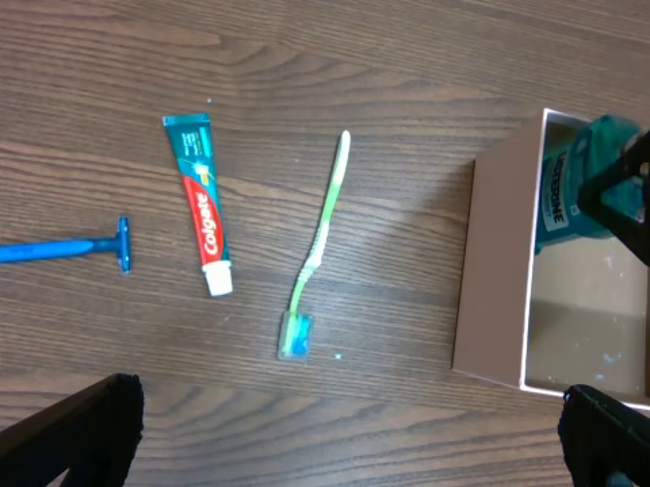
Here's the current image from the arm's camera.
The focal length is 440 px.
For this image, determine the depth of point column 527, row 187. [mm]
Looks like 288 mm.
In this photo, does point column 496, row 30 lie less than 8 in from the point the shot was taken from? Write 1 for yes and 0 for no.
0
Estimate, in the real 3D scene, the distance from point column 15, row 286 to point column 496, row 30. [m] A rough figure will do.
Somewhere around 0.46 m.
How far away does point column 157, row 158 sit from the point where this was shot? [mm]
Looks like 351 mm.
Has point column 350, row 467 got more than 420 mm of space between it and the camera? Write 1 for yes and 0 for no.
0
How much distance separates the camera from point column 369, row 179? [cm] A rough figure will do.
Roughly 37 cm from the viewpoint.
